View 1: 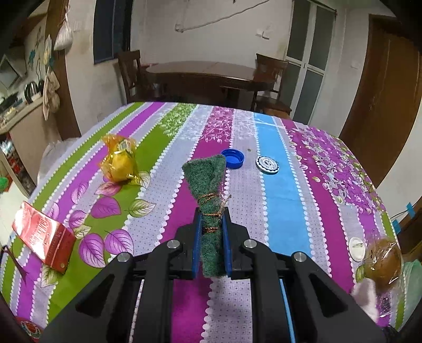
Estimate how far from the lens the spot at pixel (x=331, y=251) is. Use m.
0.154 m

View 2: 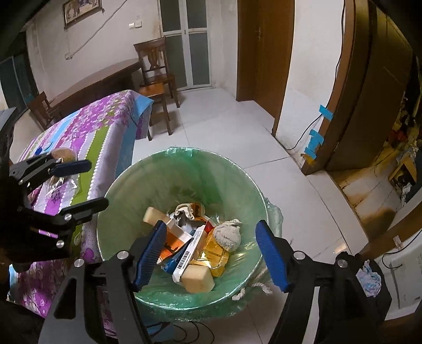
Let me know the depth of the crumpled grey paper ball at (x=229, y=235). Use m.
0.243 m

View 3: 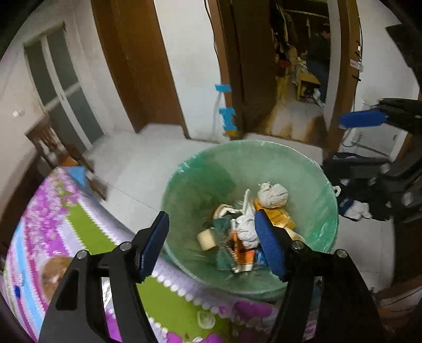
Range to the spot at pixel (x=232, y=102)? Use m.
1.103 m

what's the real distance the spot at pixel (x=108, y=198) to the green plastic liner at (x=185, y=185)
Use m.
1.312 m

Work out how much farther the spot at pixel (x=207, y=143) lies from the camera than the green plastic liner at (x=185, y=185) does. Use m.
1.229 m

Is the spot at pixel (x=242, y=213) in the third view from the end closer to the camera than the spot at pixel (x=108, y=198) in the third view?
Yes

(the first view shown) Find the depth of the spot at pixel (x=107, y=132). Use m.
0.320 m

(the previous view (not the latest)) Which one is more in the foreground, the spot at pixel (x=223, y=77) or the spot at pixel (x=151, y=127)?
The spot at pixel (x=151, y=127)

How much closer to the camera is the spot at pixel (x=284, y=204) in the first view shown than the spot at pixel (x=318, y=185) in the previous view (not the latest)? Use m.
0.852 m

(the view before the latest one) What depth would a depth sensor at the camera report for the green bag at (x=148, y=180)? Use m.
0.279 m

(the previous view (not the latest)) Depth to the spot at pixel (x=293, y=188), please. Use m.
1.066 m

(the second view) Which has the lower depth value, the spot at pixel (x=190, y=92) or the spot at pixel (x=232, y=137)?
The spot at pixel (x=232, y=137)

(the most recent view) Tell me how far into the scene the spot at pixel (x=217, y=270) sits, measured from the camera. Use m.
0.210 m

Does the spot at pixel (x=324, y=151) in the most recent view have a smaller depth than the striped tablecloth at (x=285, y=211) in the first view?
No

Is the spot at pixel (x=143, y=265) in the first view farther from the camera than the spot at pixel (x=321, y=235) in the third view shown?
No

